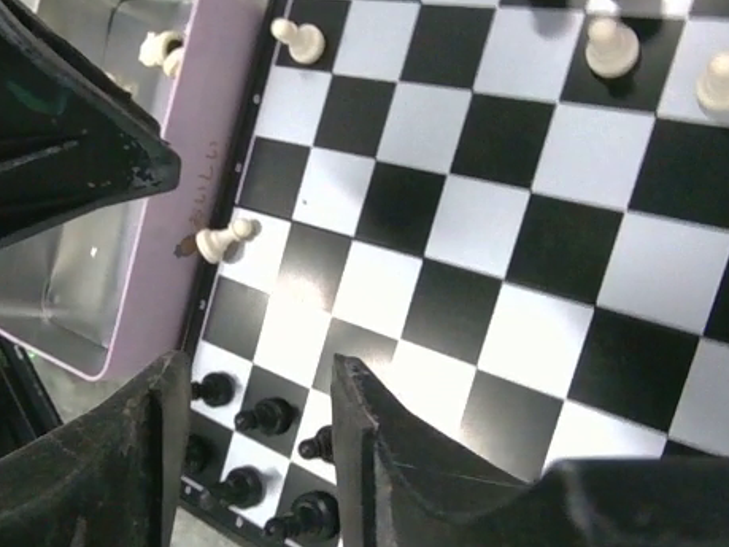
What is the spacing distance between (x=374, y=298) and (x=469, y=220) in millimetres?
48

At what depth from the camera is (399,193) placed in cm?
27.3

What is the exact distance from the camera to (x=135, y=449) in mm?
95

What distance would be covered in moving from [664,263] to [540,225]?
0.133ft

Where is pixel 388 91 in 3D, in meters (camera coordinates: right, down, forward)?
(0.009, -0.072, 0.279)

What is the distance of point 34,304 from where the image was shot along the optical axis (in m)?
0.383

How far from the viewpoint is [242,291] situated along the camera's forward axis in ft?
0.996

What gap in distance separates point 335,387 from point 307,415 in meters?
0.162

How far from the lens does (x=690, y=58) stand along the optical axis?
23.0cm

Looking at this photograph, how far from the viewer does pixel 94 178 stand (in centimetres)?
19.4

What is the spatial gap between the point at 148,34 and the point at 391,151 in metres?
0.163

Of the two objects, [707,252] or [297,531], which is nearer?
[707,252]

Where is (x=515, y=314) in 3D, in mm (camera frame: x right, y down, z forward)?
(52, 14, 247)

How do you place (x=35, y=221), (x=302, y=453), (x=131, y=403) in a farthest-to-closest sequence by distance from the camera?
(x=302, y=453) > (x=35, y=221) > (x=131, y=403)

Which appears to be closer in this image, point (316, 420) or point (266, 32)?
point (316, 420)

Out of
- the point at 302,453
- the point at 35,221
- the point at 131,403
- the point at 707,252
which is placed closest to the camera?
the point at 131,403

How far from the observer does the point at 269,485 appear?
288 millimetres

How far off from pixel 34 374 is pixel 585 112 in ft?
1.083

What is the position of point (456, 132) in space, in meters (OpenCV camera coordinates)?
(0.034, -0.052, 0.264)

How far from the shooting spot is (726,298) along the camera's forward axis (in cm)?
21.9

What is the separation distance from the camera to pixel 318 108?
293mm

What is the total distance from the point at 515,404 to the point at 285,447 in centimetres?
9.9

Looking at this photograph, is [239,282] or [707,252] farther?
[239,282]
